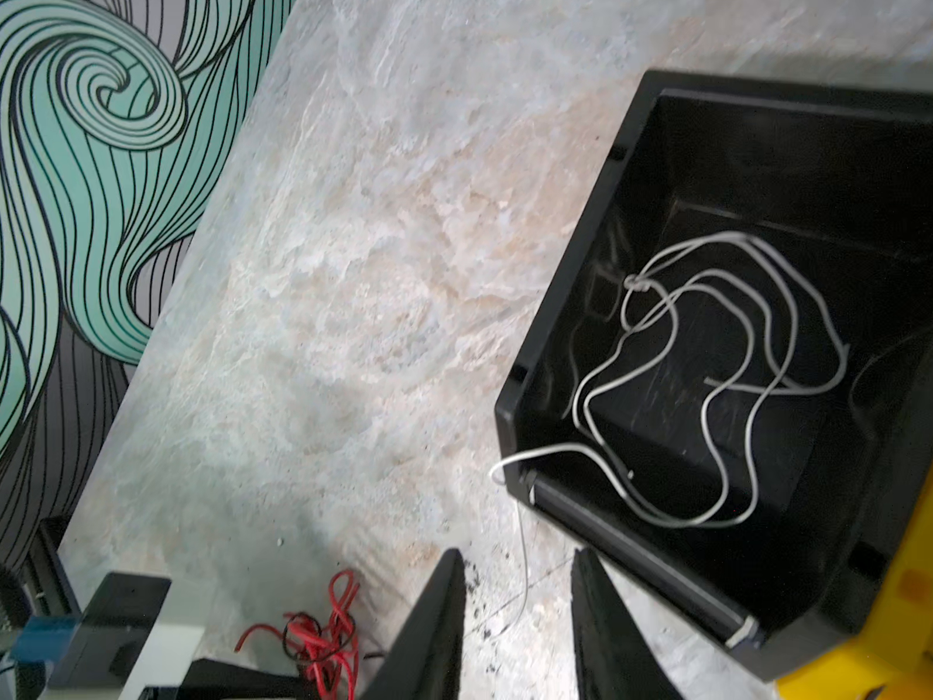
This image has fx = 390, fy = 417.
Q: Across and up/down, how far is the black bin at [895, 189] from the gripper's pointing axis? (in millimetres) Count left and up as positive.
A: (-135, 71)
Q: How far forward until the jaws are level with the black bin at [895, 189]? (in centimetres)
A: 8.4
